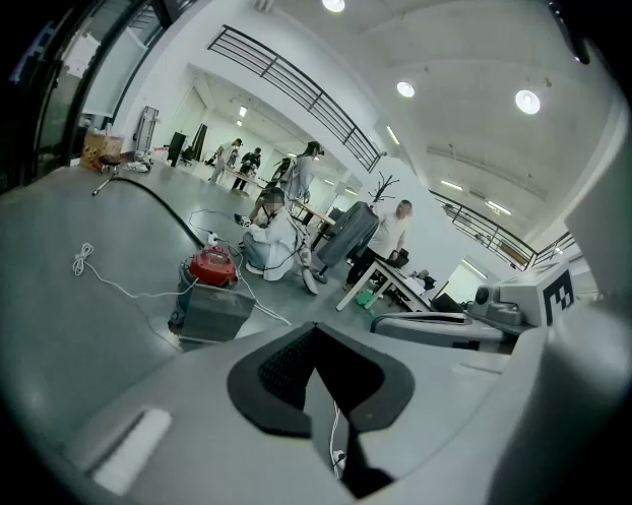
More than 1.6 m between the camera and the spot at pixel 427,259? Reply YES or NO.
Answer: YES
Tell me if the vacuum is nearer to the camera than 1 m. Reply YES or NO. It may not be in the frame, in which case answer missing.
Answer: YES
